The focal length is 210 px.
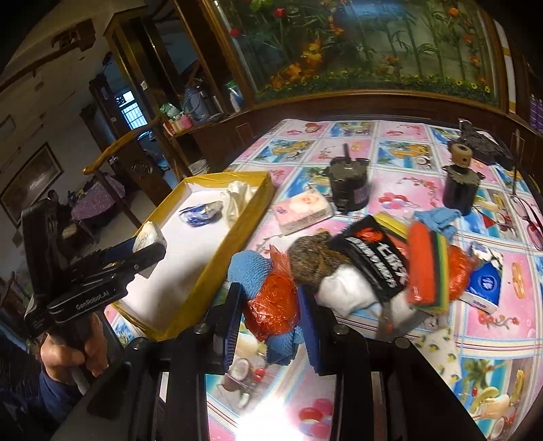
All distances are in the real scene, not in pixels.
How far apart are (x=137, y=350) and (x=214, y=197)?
398 mm

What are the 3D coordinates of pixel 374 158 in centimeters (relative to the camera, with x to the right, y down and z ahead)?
(21.6, -15.5, 36.5)

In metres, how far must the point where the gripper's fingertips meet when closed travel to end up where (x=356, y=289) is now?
0.099

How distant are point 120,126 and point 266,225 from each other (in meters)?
3.888

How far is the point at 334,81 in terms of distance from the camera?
100.8 cm

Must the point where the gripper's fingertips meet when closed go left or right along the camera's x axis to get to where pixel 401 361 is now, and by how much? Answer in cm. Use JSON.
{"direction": "right", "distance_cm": 4.6}

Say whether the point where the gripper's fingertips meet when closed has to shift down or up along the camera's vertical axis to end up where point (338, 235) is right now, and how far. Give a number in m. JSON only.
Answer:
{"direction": "up", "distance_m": 0.035}

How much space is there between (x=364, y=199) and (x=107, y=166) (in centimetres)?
531.3

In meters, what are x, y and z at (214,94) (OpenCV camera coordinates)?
(-0.440, -1.154, 1.391)

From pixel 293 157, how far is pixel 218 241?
27.7cm

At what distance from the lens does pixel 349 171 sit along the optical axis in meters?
0.261

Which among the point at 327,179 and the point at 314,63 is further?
the point at 314,63

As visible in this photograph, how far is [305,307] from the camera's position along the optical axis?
0.318 ft

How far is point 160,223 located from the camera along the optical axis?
0.414 m

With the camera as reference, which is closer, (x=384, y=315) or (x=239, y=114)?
(x=384, y=315)

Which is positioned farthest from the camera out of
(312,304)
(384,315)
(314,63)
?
(314,63)

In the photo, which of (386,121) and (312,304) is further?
(386,121)

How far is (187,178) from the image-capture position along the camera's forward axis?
0.457 meters

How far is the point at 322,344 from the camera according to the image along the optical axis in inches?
2.73

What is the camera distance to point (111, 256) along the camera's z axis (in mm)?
205

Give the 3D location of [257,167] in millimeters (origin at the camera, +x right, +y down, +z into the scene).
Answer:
(-26, -161, 484)

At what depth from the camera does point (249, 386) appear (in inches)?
6.52

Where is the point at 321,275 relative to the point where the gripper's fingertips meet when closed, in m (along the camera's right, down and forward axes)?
(0.053, 0.005, 0.074)

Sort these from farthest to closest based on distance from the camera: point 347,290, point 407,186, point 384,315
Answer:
point 407,186, point 347,290, point 384,315

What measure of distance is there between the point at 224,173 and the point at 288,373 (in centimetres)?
37.2

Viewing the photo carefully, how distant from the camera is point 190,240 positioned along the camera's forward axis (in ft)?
1.181

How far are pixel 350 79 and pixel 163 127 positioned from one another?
1774 millimetres
